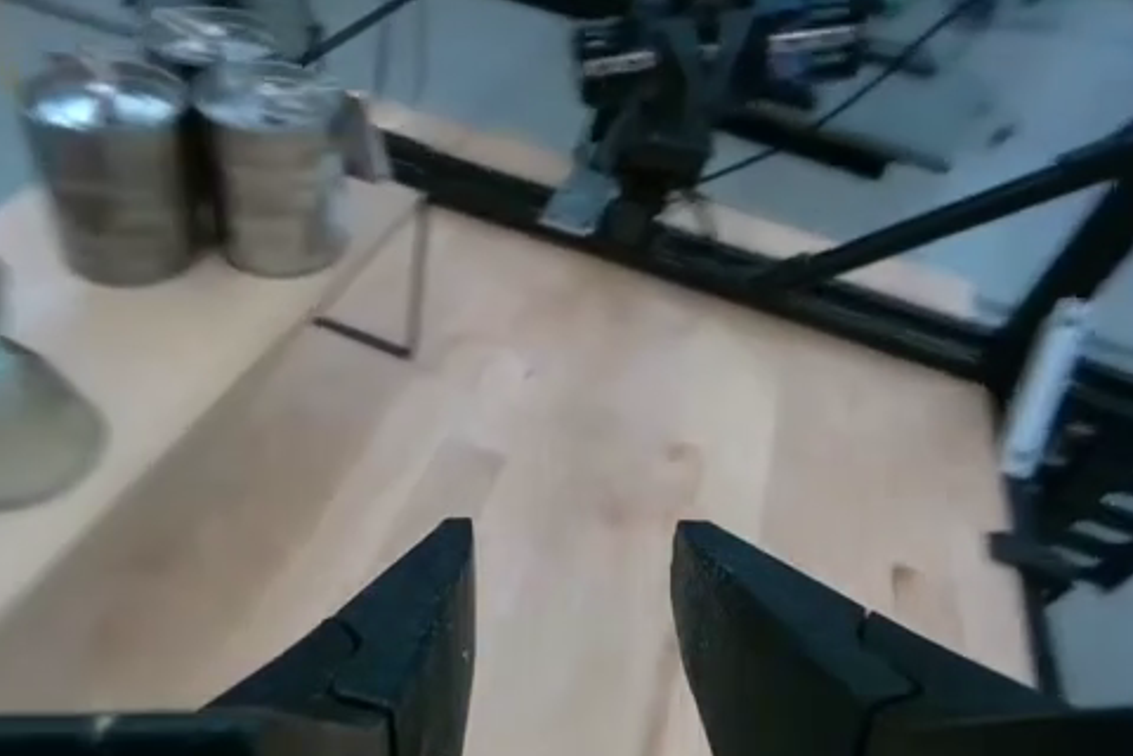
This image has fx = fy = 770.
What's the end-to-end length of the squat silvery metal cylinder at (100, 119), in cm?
11 centimeters or so.
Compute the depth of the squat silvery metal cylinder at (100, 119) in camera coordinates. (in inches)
Roughly 14 inches.
